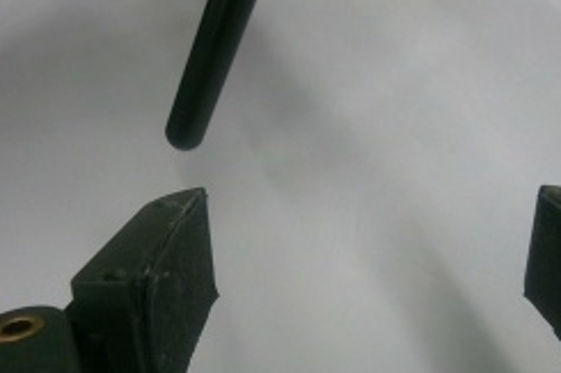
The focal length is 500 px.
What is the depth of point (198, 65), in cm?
13.7
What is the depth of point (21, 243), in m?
0.200
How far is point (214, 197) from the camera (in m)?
0.186
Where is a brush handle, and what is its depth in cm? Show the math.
Position in the image: (216, 51)
Edges: (193, 43), (232, 58)
Span in pixels = √((232 - 193)² + (58 - 43)²) = 42 px
Physical span ≈ 1.1 cm
Distance = focal length · physical span / span in pixels = 500 · 1.1 / 42 = 13.1 cm
